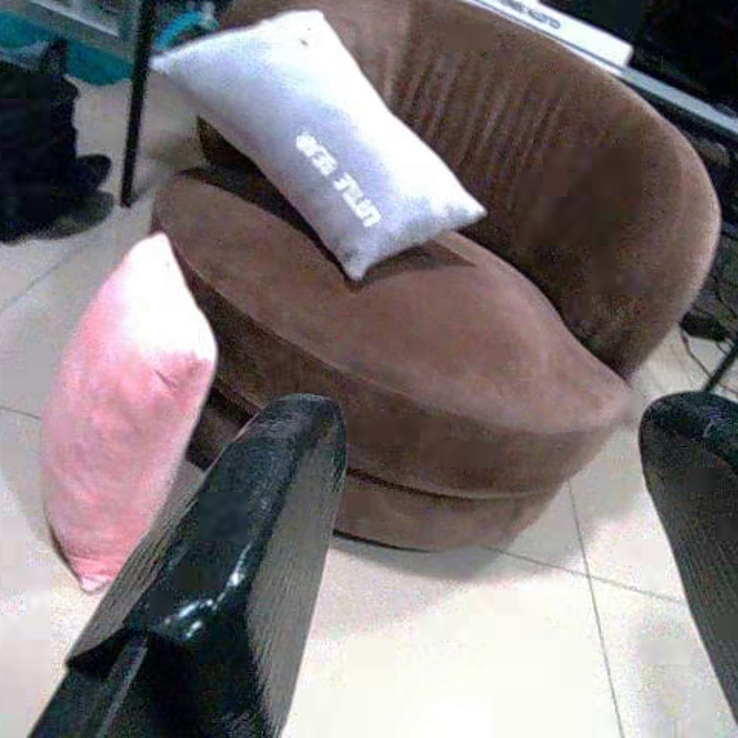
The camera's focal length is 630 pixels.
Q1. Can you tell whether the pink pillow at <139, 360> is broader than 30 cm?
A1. no

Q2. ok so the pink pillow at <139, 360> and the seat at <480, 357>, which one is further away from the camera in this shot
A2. the seat

